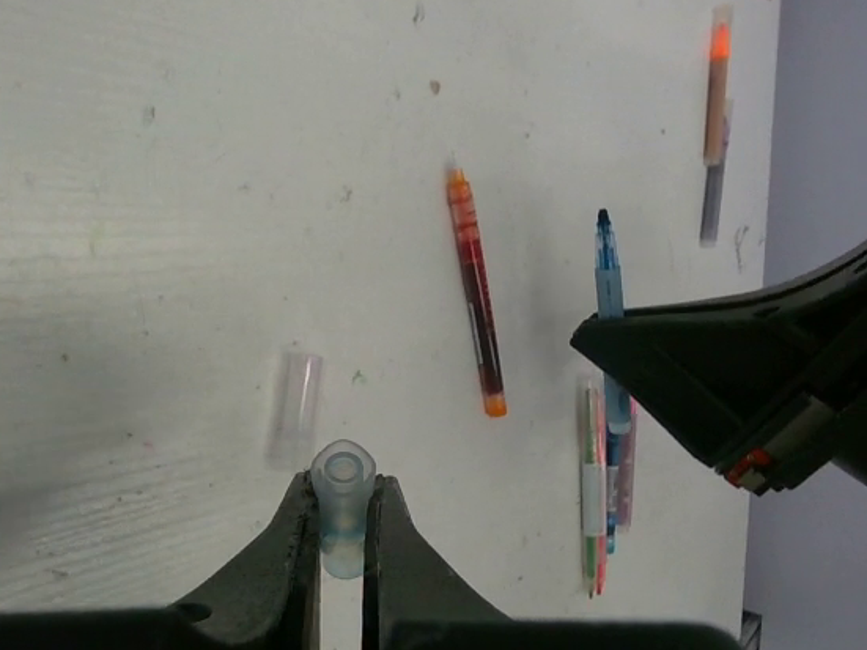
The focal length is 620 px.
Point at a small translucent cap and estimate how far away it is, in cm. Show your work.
Position in the image: (342, 474)
Edges: (343, 441), (343, 578)
Apparent size = 578 - 441 = 137 px
Real size ≈ 3.0 cm
Depth = focal length · real size / apparent size = 620 · 3.0 / 137 = 13.6 cm
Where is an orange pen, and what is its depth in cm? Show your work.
Position in the image: (461, 199)
Edges: (455, 167), (498, 416)
Apparent size = √((498 - 455)² + (416 - 167)²) = 253 px
Real size ≈ 11.6 cm
Depth = focal length · real size / apparent size = 620 · 11.6 / 253 = 28.4 cm
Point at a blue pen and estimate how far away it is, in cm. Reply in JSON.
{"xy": [608, 265], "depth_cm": 26.4}
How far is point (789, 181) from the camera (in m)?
0.648
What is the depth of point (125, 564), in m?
0.177
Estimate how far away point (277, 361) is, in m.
0.209
